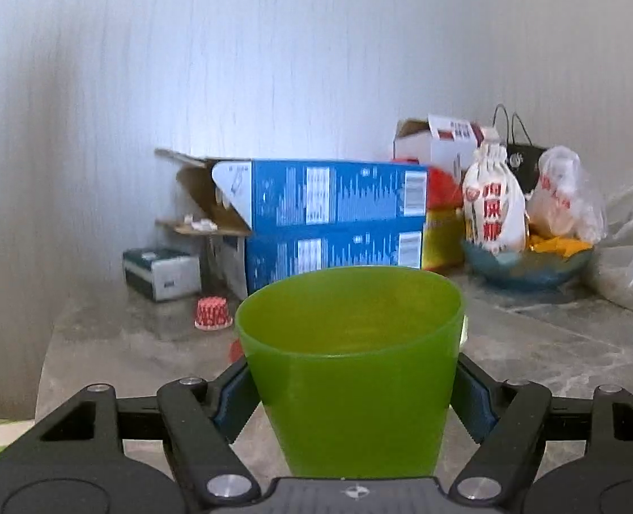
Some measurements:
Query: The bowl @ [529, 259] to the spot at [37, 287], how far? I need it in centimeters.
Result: A string stretched from the bowl @ [529, 259] to the spot at [37, 287] would measure 83.5 centimeters.
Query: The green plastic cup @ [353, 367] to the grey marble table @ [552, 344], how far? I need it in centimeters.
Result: A string stretched from the green plastic cup @ [353, 367] to the grey marble table @ [552, 344] would measure 42.9 centimeters.
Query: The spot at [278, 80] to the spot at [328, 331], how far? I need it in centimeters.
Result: A string stretched from the spot at [278, 80] to the spot at [328, 331] would measure 76.3 centimeters.
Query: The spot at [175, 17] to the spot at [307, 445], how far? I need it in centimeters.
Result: A string stretched from the spot at [175, 17] to the spot at [307, 445] would measure 80.7 centimeters.
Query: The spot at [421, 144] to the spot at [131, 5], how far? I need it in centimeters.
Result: A string stretched from the spot at [421, 144] to the spot at [131, 5] would measure 67.9 centimeters.
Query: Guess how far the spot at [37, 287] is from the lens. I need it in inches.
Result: In camera coordinates, the spot at [37, 287] has a depth of 25.4 inches.
